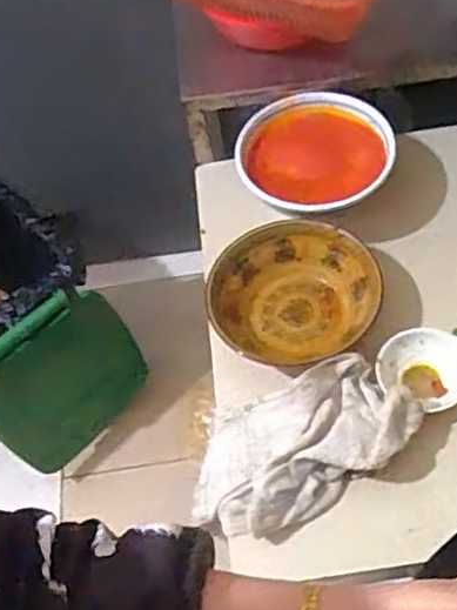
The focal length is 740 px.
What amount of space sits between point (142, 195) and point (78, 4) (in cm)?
48.7

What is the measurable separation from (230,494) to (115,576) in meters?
0.397

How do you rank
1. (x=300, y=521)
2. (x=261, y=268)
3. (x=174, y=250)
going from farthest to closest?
(x=174, y=250), (x=261, y=268), (x=300, y=521)

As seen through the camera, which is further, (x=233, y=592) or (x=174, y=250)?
(x=174, y=250)

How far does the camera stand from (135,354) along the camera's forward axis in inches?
53.29

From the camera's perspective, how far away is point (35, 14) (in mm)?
1208

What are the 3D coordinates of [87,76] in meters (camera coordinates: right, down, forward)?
(-0.244, -0.399, 1.361)

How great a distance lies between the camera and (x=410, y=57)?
5.004 ft

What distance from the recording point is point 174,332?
5.076ft

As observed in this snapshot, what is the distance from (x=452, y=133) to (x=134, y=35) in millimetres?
583

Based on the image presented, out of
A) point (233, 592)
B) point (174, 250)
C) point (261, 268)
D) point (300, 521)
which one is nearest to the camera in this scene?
point (233, 592)

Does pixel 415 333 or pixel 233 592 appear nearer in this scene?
pixel 233 592

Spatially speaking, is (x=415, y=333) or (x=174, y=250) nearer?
(x=415, y=333)

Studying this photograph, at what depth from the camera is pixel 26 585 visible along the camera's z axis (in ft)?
1.224

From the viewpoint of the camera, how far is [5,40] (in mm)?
1263

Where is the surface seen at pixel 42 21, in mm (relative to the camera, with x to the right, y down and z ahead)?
(-286, -441, 1221)

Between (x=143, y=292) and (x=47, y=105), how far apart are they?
45.2 cm

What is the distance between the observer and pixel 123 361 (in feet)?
4.420

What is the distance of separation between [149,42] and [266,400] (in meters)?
0.745

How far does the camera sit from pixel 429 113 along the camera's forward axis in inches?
38.21

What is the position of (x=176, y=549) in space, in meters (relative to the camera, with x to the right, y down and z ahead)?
(-0.028, 0.133, 0.397)

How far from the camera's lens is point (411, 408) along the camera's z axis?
2.504ft

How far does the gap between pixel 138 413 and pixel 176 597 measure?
120.6cm
